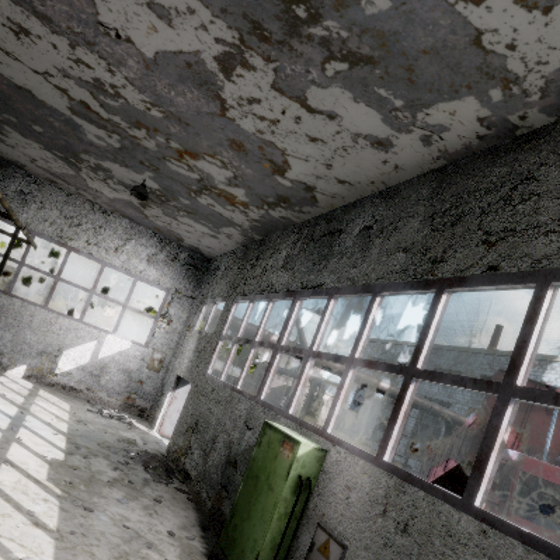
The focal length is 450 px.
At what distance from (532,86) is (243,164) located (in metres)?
5.15

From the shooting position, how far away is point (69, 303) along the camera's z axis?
2100 centimetres

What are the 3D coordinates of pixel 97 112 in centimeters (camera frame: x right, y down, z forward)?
(-376, -335, 920)

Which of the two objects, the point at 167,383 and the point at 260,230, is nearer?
the point at 260,230

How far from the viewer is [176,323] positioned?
17342 millimetres

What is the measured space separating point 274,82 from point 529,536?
233 inches

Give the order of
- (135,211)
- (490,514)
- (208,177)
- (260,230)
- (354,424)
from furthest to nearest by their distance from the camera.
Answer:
(354,424) → (135,211) → (260,230) → (208,177) → (490,514)

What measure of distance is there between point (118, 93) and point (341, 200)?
457 centimetres

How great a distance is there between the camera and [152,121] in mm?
8768

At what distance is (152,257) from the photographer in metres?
17.1

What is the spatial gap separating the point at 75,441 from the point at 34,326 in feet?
22.2

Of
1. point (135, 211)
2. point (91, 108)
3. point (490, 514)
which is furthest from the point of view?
point (135, 211)

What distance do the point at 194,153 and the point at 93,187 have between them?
6.51 metres

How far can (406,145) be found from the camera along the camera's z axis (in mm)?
6928

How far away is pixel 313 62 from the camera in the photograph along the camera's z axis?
5956 millimetres

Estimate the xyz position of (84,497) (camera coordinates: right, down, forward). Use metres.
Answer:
(-3.44, 3.84, 7.15)

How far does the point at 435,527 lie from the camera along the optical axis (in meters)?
4.37

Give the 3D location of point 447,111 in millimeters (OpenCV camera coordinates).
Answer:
(1954, -1977, 6039)

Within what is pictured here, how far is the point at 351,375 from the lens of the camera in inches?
268

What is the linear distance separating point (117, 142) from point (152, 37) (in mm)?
4295

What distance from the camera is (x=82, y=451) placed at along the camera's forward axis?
9580 millimetres
